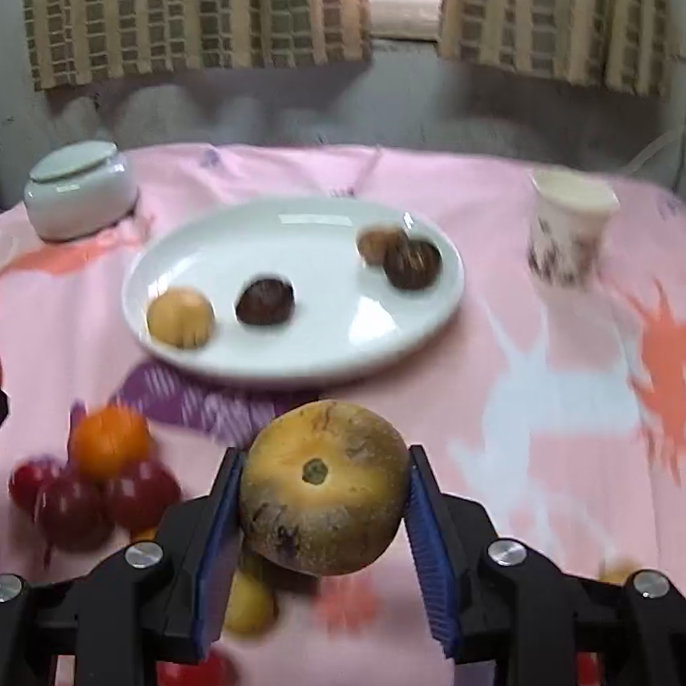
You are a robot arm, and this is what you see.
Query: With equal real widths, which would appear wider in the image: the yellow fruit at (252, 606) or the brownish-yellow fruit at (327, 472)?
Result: the brownish-yellow fruit
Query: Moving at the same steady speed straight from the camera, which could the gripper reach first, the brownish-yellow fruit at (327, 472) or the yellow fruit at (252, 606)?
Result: the brownish-yellow fruit
